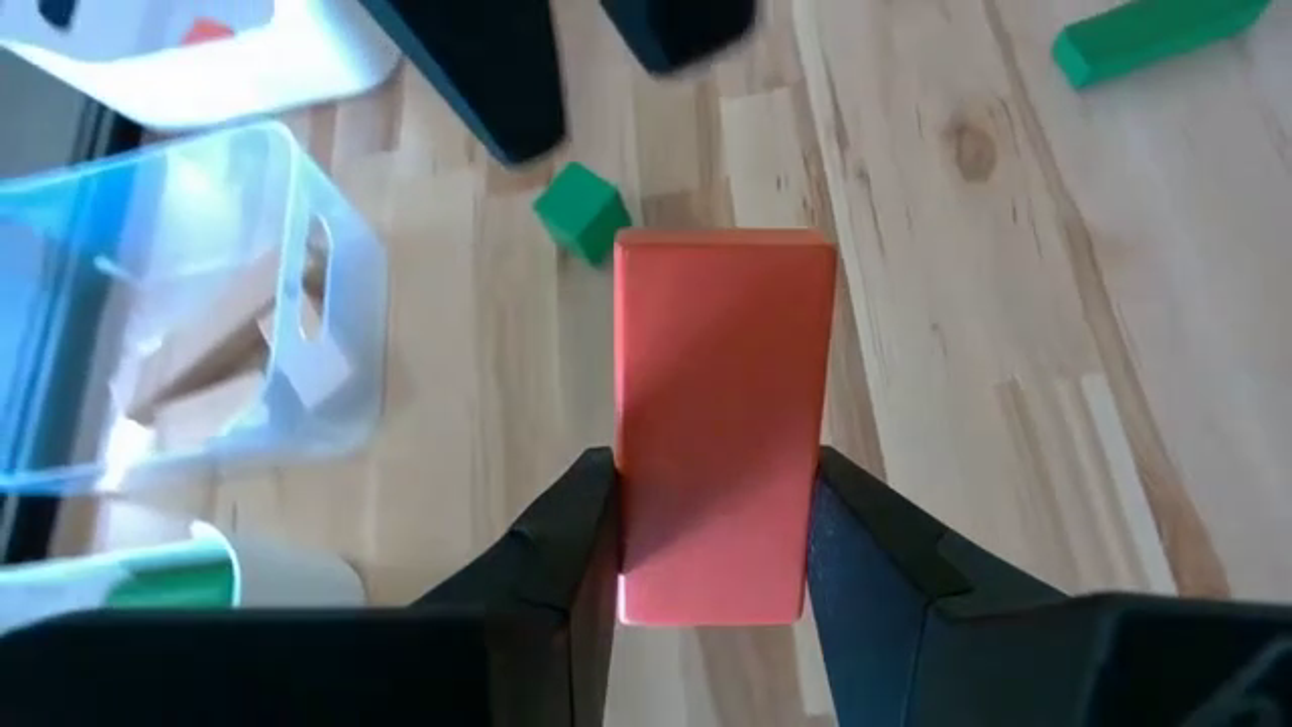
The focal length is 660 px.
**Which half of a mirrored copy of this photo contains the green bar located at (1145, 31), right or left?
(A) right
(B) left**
B

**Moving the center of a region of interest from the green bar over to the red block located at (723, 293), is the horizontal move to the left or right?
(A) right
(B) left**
B

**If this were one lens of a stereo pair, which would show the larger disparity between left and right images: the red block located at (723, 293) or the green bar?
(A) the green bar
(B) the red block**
B

